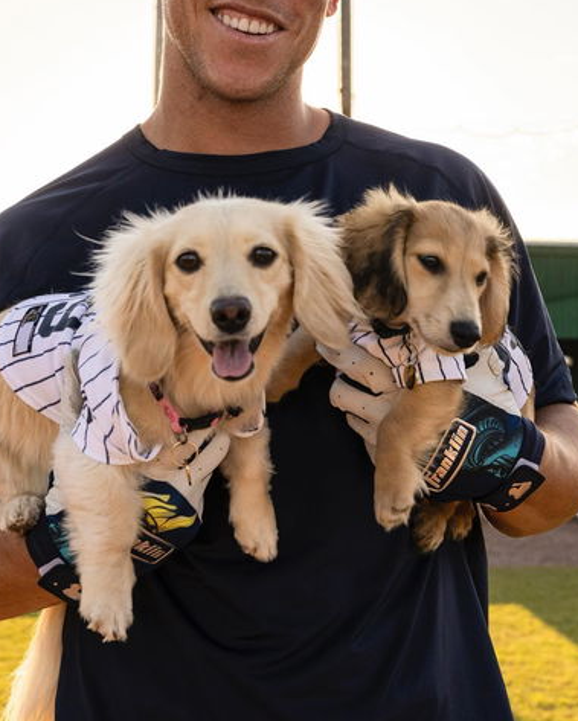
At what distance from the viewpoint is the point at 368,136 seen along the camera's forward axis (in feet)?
9.56

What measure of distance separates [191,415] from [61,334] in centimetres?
38

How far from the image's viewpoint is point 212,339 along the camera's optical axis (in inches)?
97.4

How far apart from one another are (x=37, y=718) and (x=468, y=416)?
1.36 metres

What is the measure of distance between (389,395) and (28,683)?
121cm

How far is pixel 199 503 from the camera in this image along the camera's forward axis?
2.55 meters

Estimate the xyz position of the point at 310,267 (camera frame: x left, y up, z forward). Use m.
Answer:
(-0.05, 0.22, 2.59)

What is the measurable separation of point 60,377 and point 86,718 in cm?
79

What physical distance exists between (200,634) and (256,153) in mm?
1208

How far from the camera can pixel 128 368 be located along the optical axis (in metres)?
2.55

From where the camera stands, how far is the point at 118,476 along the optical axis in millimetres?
2546

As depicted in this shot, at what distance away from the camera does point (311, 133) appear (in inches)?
115

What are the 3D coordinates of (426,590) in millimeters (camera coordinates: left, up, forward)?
(-317, -530, 2580)

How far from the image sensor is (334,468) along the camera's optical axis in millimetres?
2628

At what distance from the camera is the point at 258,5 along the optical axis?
2736mm

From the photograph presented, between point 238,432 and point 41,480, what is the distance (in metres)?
0.73

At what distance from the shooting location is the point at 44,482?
301 centimetres

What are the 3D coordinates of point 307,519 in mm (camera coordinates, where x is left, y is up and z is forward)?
(-42, -363, 2558)
